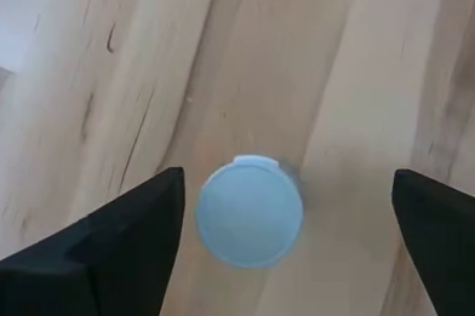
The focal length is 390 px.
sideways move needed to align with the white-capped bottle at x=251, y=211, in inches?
Left by 0.4 inches
